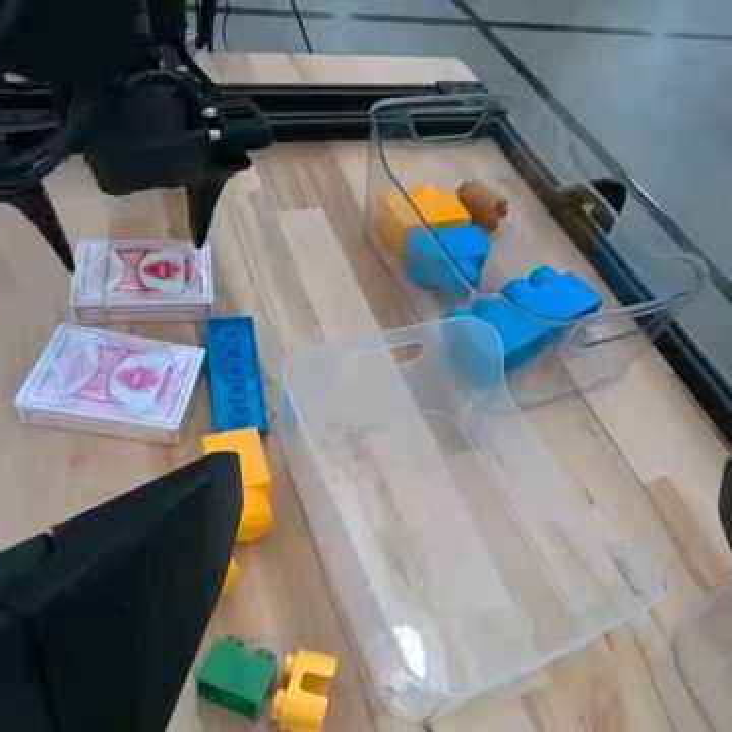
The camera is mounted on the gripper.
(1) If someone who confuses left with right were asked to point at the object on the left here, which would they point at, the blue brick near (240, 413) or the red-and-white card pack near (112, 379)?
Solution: the blue brick
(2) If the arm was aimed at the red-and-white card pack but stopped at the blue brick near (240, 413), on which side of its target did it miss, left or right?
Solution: right
